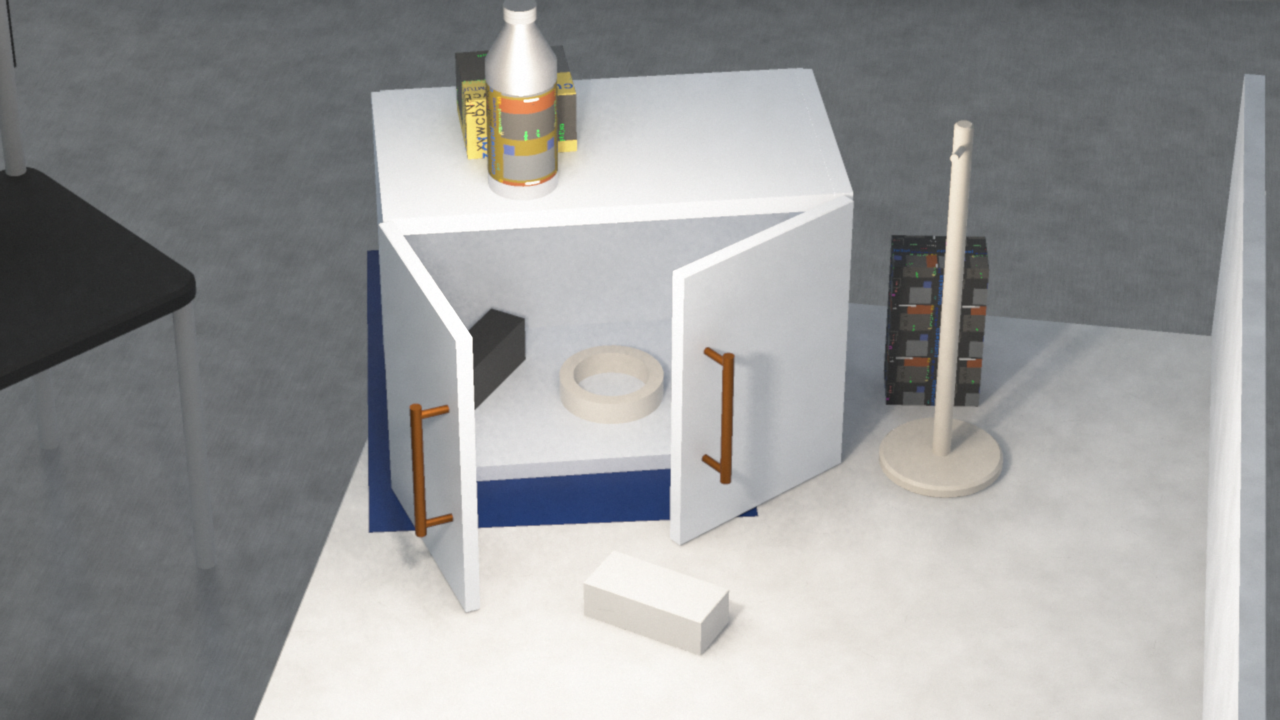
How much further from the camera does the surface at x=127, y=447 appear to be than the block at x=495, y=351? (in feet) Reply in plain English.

The gap is 4.7 feet.

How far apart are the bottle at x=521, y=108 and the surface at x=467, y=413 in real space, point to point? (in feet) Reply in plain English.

About 1.0 feet, straight-line.

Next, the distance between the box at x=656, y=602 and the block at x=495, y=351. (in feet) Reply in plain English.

Roughly 1.3 feet.

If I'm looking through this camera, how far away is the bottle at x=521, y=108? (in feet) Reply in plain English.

9.4 feet, roughly.

